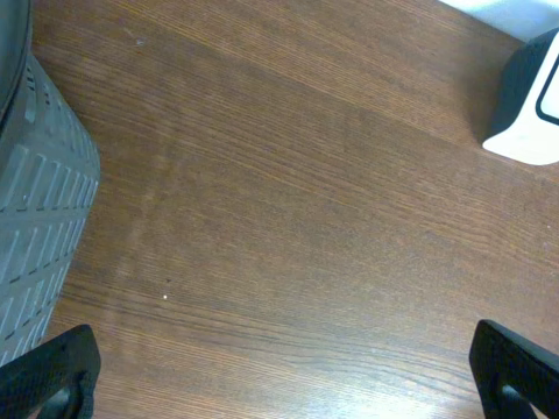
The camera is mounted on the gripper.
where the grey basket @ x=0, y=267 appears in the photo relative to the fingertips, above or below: above
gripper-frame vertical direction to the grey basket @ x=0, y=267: down
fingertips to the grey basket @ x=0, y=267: 0.143 metres
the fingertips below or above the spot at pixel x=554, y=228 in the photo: below
